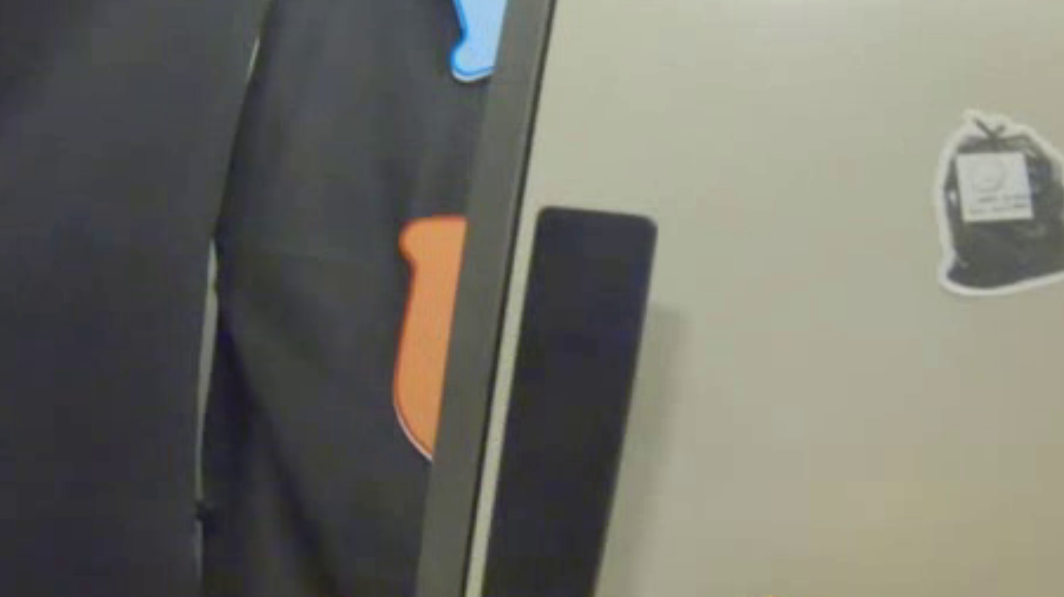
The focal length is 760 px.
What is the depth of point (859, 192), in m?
0.195
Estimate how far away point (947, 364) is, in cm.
18.5
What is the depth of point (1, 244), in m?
0.650
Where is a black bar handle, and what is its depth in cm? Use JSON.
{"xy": [593, 248], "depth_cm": 19.5}
